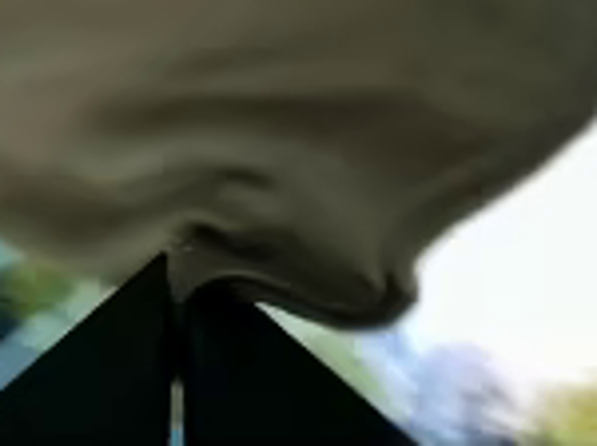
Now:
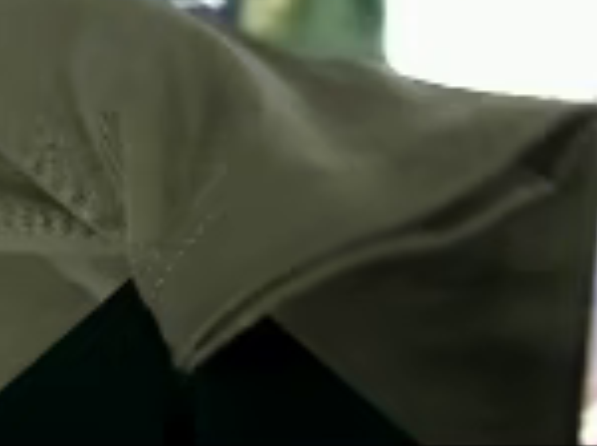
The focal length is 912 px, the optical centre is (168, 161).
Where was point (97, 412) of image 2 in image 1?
on the gripper
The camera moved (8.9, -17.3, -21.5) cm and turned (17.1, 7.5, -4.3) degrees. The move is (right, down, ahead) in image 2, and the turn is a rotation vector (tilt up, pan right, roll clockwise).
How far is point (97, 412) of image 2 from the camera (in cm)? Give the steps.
Same point in image 1: it moves with the camera, so can't triangulate
Depth by eye ≈ 12.8 cm
